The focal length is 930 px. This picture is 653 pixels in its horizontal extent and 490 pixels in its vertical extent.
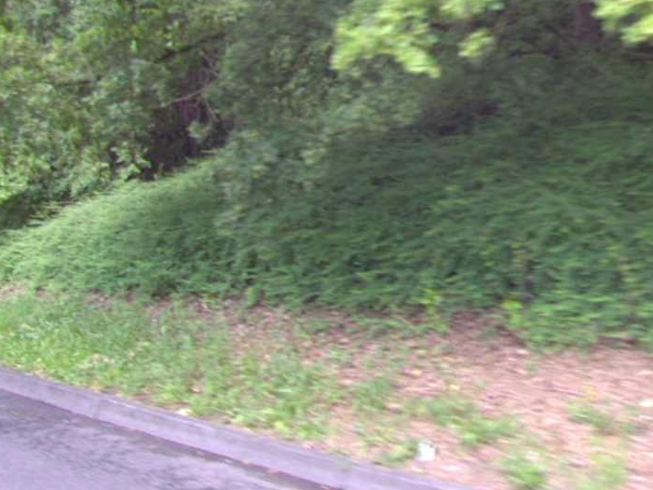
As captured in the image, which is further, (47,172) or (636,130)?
(47,172)

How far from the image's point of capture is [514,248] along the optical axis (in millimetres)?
6977

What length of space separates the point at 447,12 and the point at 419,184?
3.38m

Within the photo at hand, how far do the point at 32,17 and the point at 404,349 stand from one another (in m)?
9.50

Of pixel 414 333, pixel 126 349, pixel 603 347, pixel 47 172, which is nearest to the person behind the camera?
pixel 603 347

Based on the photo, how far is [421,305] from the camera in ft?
24.6

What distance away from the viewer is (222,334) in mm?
7875

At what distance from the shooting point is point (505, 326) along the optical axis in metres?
6.67

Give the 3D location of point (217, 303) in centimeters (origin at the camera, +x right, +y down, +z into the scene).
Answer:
(-103, 55, 946)

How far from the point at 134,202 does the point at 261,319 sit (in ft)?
15.8

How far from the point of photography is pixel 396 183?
9374mm

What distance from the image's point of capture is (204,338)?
8.42 metres

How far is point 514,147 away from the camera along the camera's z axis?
849 cm

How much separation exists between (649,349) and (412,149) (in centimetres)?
492

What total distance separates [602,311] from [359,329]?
2.27 m

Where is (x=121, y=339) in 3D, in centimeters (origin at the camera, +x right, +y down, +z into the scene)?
(-190, 87, 930)

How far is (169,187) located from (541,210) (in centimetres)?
788

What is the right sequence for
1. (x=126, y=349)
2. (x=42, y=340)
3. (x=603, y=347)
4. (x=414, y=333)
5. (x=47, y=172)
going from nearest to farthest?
(x=603, y=347)
(x=414, y=333)
(x=126, y=349)
(x=42, y=340)
(x=47, y=172)

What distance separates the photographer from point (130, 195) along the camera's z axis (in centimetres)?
1312

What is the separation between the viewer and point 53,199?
14.4m

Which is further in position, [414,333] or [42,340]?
[42,340]

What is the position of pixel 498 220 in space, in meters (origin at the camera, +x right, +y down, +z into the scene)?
(1.37, -0.19, 7.26)

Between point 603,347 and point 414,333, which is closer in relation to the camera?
point 603,347
